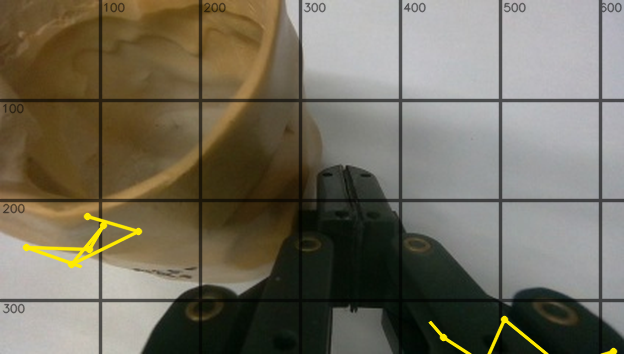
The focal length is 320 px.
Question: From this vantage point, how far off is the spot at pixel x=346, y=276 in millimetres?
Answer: about 77 millimeters

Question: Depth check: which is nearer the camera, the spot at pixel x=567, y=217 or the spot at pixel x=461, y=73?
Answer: the spot at pixel x=567, y=217

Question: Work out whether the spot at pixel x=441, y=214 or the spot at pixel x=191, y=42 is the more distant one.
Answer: the spot at pixel x=441, y=214

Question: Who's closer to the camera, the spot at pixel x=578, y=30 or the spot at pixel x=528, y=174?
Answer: the spot at pixel x=528, y=174

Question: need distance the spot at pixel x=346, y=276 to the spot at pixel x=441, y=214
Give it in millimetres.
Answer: about 52 millimeters

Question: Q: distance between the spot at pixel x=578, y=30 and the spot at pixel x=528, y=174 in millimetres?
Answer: about 75 millimeters

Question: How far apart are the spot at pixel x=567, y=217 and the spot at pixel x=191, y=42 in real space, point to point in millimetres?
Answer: about 126 millimeters

